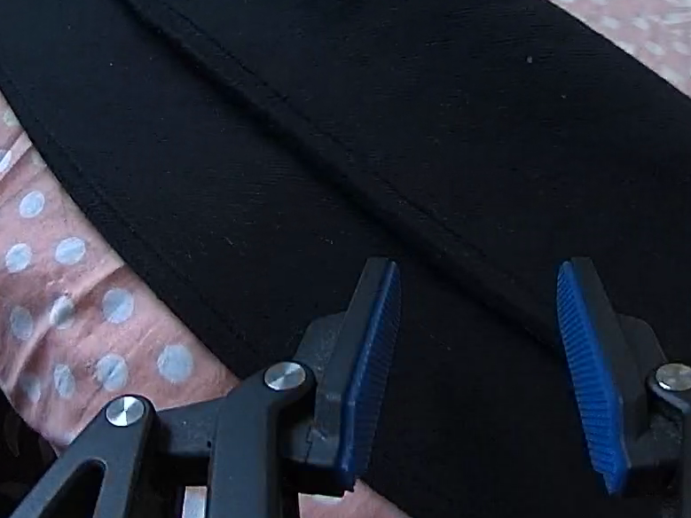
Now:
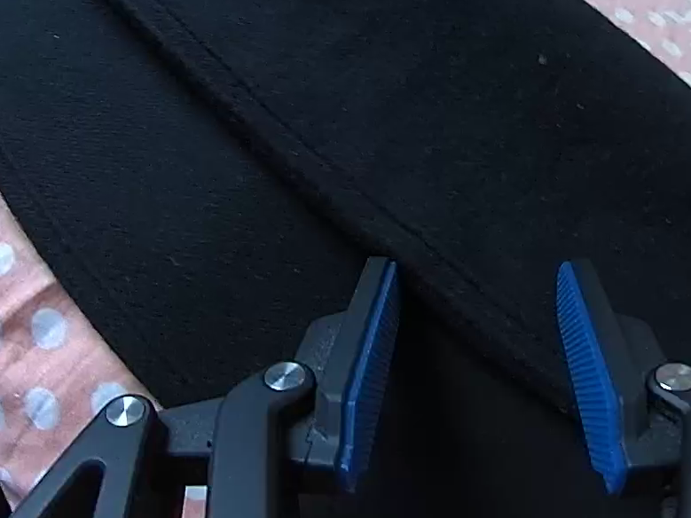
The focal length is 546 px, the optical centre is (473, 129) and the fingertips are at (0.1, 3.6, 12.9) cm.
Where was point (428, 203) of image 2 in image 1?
[438, 187]
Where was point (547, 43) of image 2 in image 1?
[533, 47]
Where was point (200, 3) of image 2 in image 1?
[234, 29]
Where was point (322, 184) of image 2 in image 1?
[349, 173]
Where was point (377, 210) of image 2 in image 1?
[395, 194]
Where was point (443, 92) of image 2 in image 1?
[445, 93]
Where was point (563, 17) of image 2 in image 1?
[548, 26]
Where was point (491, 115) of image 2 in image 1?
[487, 110]
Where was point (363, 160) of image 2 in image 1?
[382, 152]
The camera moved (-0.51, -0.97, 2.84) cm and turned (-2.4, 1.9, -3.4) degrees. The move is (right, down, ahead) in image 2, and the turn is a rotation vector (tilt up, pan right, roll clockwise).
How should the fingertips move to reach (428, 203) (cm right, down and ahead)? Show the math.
Same point in image 1: (438, 187)
Lens distortion: small
With the camera's turn undone = (438, 187) rotated by (2.4, -1.9, 3.4) degrees = (417, 161)
Parallax in y = 161 - 203 = -42 px
Pixels from centre = 161 - 129 = 32 px
Depth = (focal length · move down - pixels from centre · move ahead) / parallax = (546 · (-0.97) - 32 · 2.84) / (-42) = (-529.62 - 90.88) / (-42) = -620.5 / (-42) = 14.8 cm
Right of the camera = (x - centre x) · depth / focal length = (428 - 473) · 14.8 / 546 = -1.2 cm
Down from the camera = (y - centre y) · depth / focal length = (203 - 129) · 14.8 / 546 = 2.0 cm
Offset = (right, down, depth) - fingertips = (-1.2, 2.0, 14.8) - (0.1, 3.6, 12.9) = (-1.3, -1.6, 1.9) cm
Between the fingers? no
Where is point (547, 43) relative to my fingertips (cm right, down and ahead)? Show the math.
Same point in image 1: (533, 47)
Lens distortion: small
With the camera's turn undone = (533, 47) rotated by (2.4, -1.9, 3.4) degrees = (521, 27)
Parallax in x = 521 - 547 = -26 px
Pixels from centre = 521 - 473 = 48 px
Depth = (focal length · move right - pixels from centre · move ahead) / parallax = (546 · (-0.51) - 48 · 2.84) / (-26) = (-278.46 - 136.32) / (-26) = -414.78 / (-26) = 16.0 cm
Right of the camera = (x - centre x) · depth / focal length = (547 - 473) · 16.0 / 546 = 2.2 cm
Down from the camera = (y - centre y) · depth / focal length = (43 - 129) · 16.0 / 546 = -2.5 cm
Offset = (right, down, depth) - fingertips = (2.2, -2.5, 16.0) - (0.1, 3.6, 12.9) = (2.1, -6.1, 3.1) cm
Between the fingers? no
